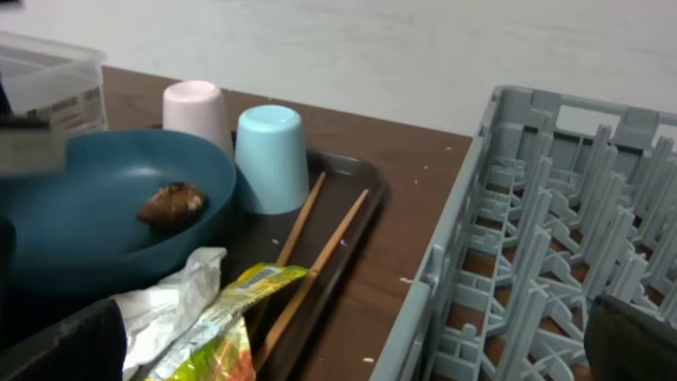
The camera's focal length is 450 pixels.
Q1. Quick one, camera's view: which side of the white tissue at pixel column 161, row 307 is farther from the gripper, left or right?
A1. left

Q2. If the white tissue at pixel column 161, row 307 were dragged vertically to the bottom of the photo, would the bottom-left quarter contain it?
A2. yes

Q3. Which half of the frame is the worse place to drop a tool that must not touch the part of the bowl at pixel column 159, row 159, left or right?
A3. left

